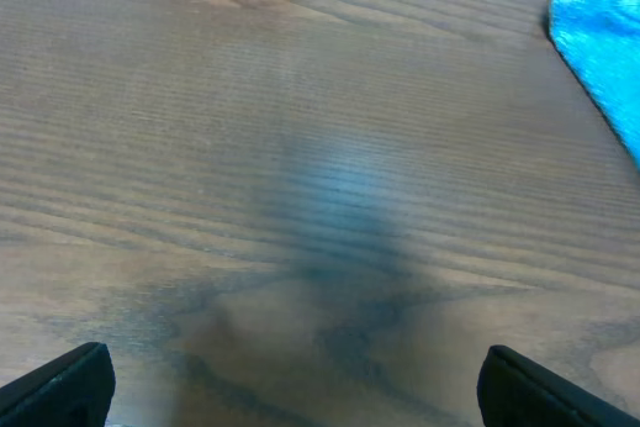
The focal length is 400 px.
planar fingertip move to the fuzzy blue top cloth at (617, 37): Right: 237 mm, up: 66 mm
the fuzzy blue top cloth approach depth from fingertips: 250 mm
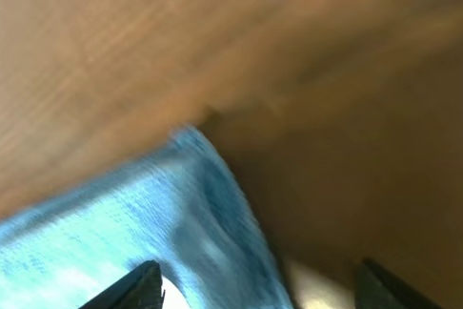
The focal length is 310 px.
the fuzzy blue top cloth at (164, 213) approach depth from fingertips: 41 mm
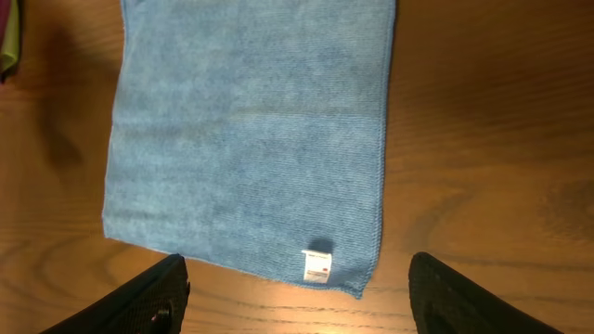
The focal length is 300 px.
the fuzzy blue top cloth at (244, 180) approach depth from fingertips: 174 mm
